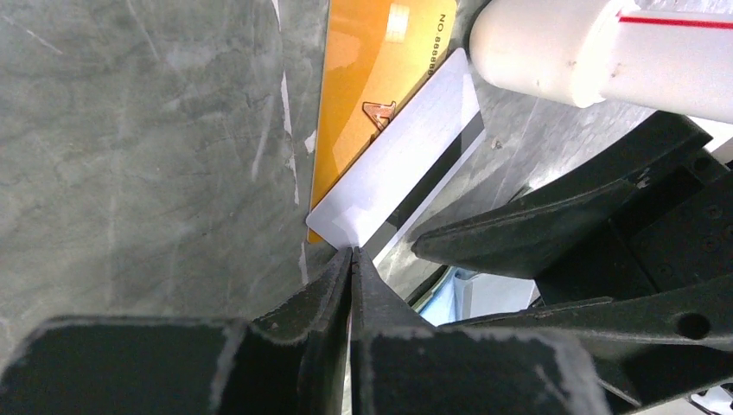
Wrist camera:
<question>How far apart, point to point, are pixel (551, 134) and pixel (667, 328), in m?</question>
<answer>0.149</answer>
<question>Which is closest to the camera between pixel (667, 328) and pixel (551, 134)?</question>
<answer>pixel (667, 328)</answer>
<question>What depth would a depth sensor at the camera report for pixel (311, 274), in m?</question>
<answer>0.143</answer>
